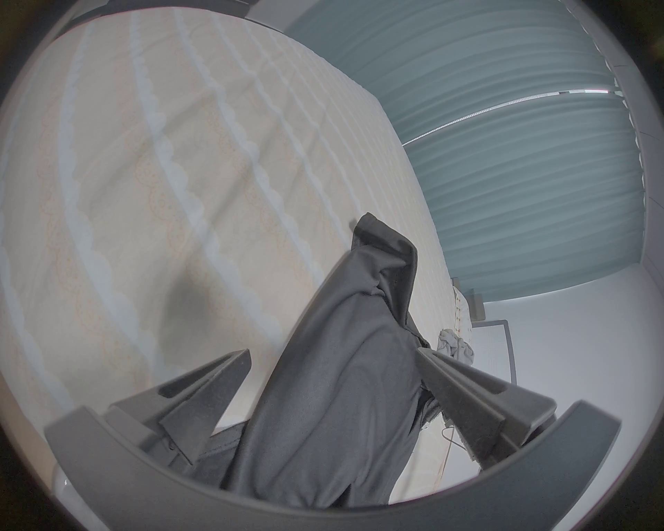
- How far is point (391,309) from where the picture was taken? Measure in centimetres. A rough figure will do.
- approximately 29 centimetres
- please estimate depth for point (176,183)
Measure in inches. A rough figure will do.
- approximately 4 inches
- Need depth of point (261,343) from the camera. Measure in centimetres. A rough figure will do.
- approximately 13 centimetres
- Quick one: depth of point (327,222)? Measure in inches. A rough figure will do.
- approximately 9 inches
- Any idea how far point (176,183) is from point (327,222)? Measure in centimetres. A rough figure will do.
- approximately 16 centimetres
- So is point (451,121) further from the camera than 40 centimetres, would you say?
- yes
